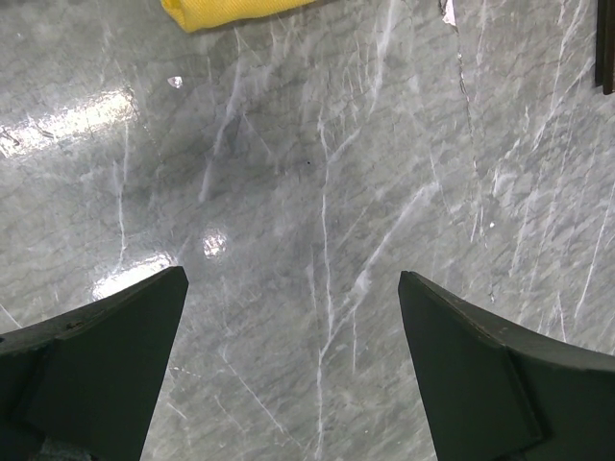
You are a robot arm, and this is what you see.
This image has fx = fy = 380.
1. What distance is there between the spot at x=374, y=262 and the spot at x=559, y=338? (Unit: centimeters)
25.5 centimeters.
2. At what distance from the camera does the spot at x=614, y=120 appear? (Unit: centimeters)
31.8 centimeters.
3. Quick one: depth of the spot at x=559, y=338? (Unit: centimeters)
38.6 centimeters.
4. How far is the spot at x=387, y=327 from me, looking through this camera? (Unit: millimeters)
302 millimeters.
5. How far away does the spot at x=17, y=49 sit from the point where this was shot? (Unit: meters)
0.174 meters.
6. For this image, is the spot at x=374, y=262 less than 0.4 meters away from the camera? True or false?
True.
